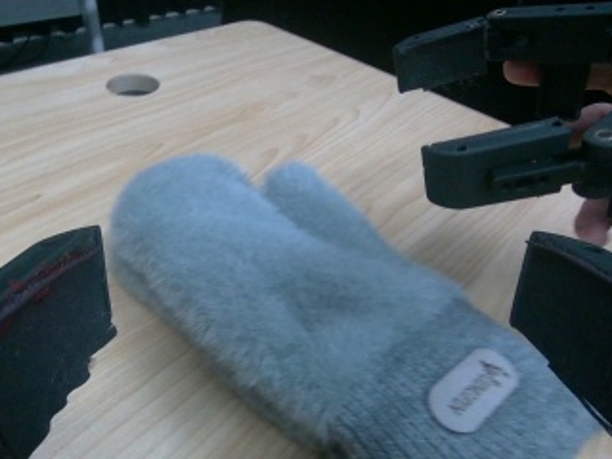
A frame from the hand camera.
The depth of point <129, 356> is 189 millimeters.
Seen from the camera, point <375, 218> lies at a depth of 293 millimeters.
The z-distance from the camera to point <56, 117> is 327 millimeters.
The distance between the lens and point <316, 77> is 455 millimeters.
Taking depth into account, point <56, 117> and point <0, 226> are 134 millimeters apart.
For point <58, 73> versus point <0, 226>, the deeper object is point <58, 73>.
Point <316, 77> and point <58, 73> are 263 millimeters apart.
